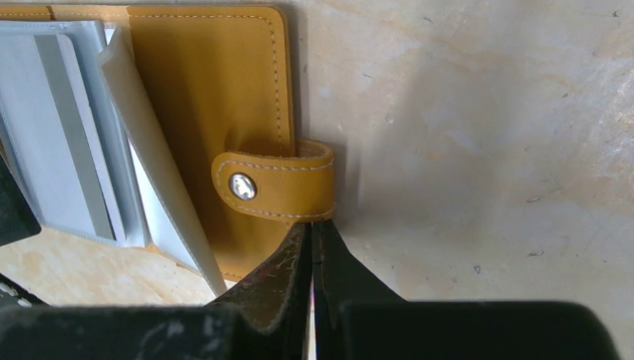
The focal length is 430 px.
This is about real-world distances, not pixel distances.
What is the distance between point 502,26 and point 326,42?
4.8 cm

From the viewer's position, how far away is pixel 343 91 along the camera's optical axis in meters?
0.129

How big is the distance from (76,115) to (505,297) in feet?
0.542

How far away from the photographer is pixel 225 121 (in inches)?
5.70

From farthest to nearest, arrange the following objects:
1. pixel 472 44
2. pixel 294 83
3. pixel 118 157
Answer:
pixel 118 157 > pixel 294 83 > pixel 472 44

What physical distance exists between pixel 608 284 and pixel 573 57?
0.213 ft

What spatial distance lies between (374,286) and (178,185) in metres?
0.098

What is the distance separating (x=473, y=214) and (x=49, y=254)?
22.5cm

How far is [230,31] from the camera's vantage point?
12.9 centimetres

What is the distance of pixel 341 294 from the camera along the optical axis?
8.2 centimetres

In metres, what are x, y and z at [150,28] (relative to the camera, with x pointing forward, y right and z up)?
(0.142, -0.055, 0.050)

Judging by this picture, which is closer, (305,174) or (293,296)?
(293,296)

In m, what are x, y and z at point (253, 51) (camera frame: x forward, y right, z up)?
(0.129, -0.019, 0.039)

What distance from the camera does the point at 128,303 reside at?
22.7 centimetres

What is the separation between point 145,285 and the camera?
0.700ft

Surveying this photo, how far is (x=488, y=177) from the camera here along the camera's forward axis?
0.399 feet

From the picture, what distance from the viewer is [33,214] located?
0.207m

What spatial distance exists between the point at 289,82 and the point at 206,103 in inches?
1.29

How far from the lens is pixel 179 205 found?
0.158 metres

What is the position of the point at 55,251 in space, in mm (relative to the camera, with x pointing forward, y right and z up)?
(236, -141, -38)

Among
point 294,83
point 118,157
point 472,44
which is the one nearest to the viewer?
point 472,44

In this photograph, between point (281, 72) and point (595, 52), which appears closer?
point (595, 52)

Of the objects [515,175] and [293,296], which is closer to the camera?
[293,296]
